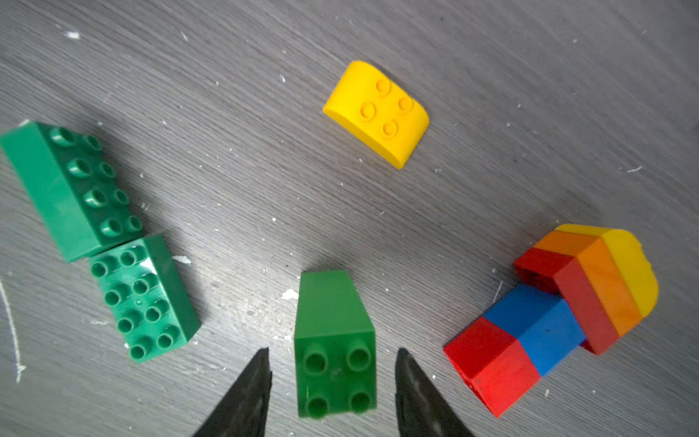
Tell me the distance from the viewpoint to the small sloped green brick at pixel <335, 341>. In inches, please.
It's 3.5 in away.
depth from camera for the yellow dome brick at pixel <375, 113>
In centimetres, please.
Roughly 14.0 cm.
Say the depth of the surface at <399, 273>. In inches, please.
Somewhere near 6.7 in.
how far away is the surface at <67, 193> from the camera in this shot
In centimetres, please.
The surface at <67, 193> sits about 12.0 cm away.
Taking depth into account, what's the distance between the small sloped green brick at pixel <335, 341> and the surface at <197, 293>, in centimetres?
Roughly 11.5 cm.
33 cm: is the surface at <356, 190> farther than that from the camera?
No
